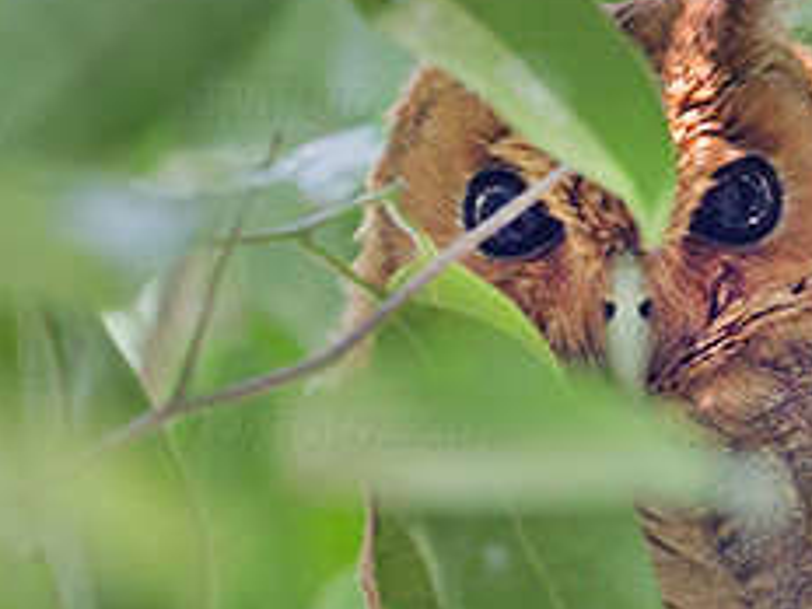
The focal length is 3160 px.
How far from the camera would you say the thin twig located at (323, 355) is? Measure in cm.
The thin twig located at (323, 355) is at a depth of 33.7 centimetres.
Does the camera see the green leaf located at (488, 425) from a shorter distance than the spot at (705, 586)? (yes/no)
Yes
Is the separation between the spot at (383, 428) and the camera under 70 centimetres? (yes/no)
Yes
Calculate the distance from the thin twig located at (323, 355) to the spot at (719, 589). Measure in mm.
The vector from the thin twig located at (323, 355) to the spot at (719, 589) has a length of 78 millimetres.
